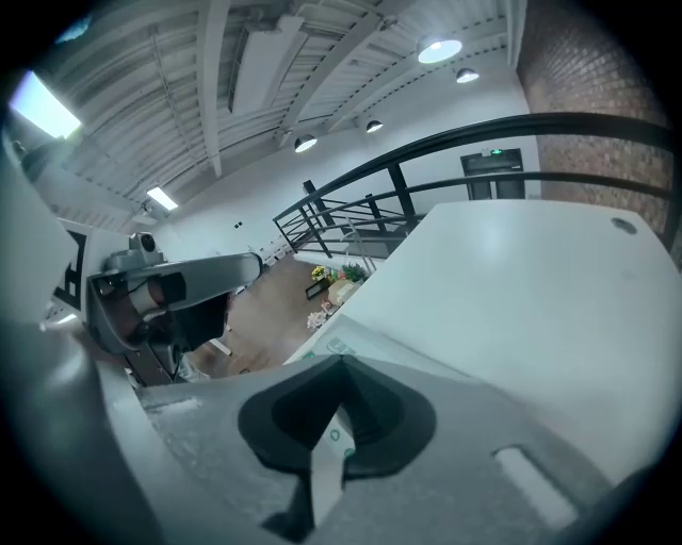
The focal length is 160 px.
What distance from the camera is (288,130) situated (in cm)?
265.4

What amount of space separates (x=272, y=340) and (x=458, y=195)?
22.040 ft

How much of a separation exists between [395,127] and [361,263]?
19.255 ft

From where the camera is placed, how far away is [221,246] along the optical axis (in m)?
3.448

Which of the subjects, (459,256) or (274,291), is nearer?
(459,256)

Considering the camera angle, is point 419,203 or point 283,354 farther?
point 419,203

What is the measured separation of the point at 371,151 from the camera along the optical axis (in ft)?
18.084

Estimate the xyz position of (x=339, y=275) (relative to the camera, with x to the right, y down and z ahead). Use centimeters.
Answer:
(-3.4, 2.4, 164.3)

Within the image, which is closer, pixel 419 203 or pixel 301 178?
pixel 301 178

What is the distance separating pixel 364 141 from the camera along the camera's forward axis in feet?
17.020

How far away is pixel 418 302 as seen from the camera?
214 mm

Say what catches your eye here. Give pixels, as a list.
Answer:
- pack [336, 345]

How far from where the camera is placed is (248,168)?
3.412m

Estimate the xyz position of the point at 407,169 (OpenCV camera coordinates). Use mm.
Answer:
(2404, -3833, 5151)

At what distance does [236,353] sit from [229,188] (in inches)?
150.12

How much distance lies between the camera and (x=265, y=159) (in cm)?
357.7

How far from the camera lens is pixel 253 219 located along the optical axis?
12.396 feet

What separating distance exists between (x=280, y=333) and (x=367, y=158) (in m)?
6.508
